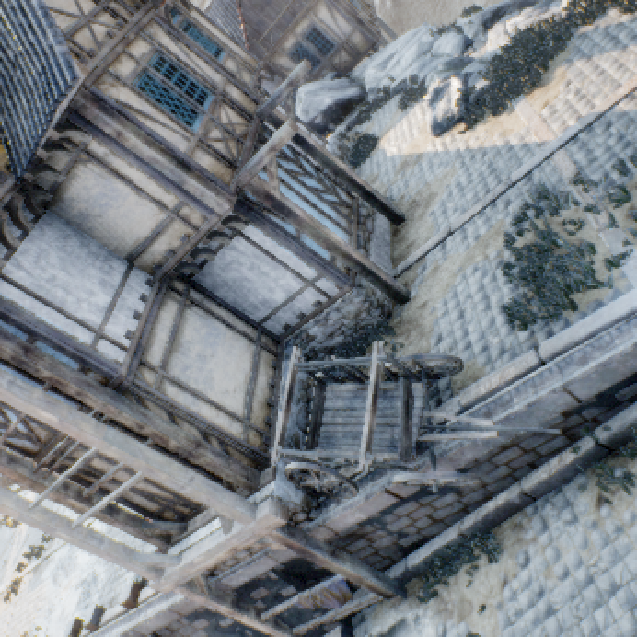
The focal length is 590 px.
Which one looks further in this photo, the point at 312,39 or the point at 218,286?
the point at 312,39

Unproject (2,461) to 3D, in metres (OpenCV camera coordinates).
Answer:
(-5.47, 2.42, 10.11)

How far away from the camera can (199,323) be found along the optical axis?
11.1 metres

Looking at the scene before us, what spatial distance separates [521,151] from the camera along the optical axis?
11.3 metres

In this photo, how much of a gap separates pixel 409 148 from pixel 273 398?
784cm

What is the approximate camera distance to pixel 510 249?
9.85m

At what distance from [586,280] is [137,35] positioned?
28.5 feet

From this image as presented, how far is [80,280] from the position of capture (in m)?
9.55

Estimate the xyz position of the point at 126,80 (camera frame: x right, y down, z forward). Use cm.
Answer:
(-327, -405, 936)

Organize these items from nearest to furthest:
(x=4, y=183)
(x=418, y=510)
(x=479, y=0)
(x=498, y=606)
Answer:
1. (x=4, y=183)
2. (x=498, y=606)
3. (x=418, y=510)
4. (x=479, y=0)

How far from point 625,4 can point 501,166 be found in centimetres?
363

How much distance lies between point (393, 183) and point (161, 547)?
9.82m

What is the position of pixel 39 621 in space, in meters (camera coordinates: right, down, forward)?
(-8.23, 8.75, 17.80)

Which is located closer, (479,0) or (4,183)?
(4,183)

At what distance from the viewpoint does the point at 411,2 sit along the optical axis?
1693 inches

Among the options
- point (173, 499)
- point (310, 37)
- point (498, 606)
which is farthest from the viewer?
point (310, 37)

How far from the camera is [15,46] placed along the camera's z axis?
8.44 m

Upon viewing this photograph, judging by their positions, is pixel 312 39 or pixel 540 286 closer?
pixel 540 286

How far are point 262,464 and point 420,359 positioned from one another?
137 inches

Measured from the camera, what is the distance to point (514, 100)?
40.8 ft

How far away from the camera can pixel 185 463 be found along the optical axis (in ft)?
34.3

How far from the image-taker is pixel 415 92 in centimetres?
1687

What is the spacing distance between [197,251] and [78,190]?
237 centimetres
